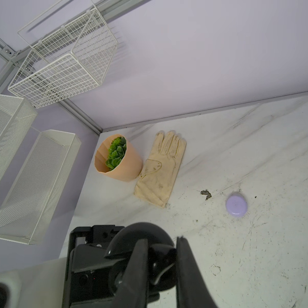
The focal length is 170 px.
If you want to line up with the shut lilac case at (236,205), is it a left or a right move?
Going by the photo, right.

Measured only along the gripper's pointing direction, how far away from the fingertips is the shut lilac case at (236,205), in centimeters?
26.0 cm in the pointing direction.

